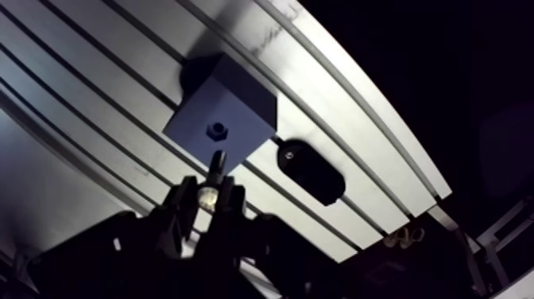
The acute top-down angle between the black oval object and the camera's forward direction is 52°.
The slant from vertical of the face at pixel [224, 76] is 0°.
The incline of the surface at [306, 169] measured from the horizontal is 27°.
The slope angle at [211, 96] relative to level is 1°.
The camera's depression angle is 56°.
